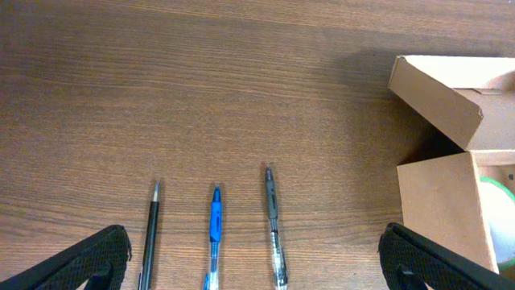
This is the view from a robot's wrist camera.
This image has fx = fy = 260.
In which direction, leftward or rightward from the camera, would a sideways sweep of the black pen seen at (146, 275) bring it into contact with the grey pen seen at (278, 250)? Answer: rightward
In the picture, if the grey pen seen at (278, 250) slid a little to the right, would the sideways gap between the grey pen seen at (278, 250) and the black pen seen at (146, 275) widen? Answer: yes
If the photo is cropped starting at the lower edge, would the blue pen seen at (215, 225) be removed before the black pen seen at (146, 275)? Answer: no
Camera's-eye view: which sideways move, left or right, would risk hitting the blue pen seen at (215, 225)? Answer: left
